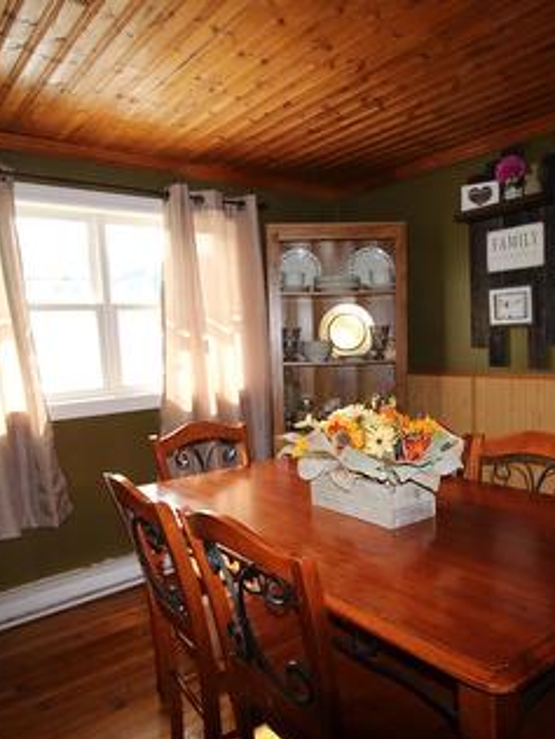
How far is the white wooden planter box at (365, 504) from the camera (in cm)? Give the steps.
Edge pixels: (310, 492), (435, 511)
True size ≈ 34.8 cm
Size in pixels = sqrt((435 - 310)^2 + (511 - 492)^2) = 126 px
Focal length ≈ 550 px
Depth = focal length * true size / size in pixels = 550 * 34.8 / 126 = 151.9 cm
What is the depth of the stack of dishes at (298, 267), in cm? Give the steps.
Edge pixels: (300, 244), (300, 290)
True size ≈ 28.4 cm
Size in pixels = 290 - 244 = 46 px
Depth = focal length * true size / size in pixels = 550 * 28.4 / 46 = 339.6 cm
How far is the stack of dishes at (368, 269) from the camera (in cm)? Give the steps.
Edge pixels: (346, 266), (395, 266)
True size ≈ 29.9 cm
Size in pixels = 395 - 346 = 49 px
Depth = focal length * true size / size in pixels = 550 * 29.9 / 49 = 335.6 cm
